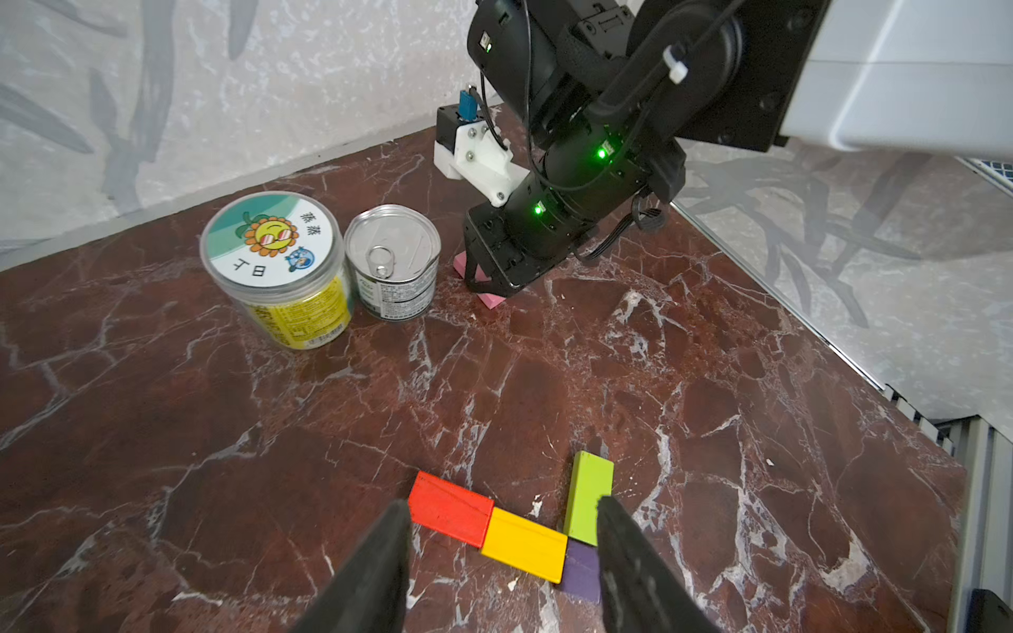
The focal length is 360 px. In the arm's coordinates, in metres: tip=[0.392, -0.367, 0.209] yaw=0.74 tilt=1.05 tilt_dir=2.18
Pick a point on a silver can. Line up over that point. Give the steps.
Silver can: pixel (395, 264)
Spot straight below the gripper: (442, 542)
Error right in the picture ~ -0.060 m
Error up in the picture ~ 0.178 m
Picture right, in the arm's axes = (cos(yaw), sin(yaw)) = (cos(0.74), sin(0.74)) = (0.738, 0.674)
Picture up, in the arm's axes = (-sin(yaw), cos(yaw)) = (-0.674, 0.738)
Move = error right * picture right + error up * picture up = -0.060 * (0.738, 0.674) + 0.178 * (-0.674, 0.738) = (-0.164, 0.091) m
New position = tip + move = (0.392, -0.367) + (-0.164, 0.091) = (0.228, -0.276) m
Length of the move = sqrt((-0.164)**2 + 0.091**2) = 0.188 m
Lined up already (within 0.02 m)? 0.188 >= 0.02, so no
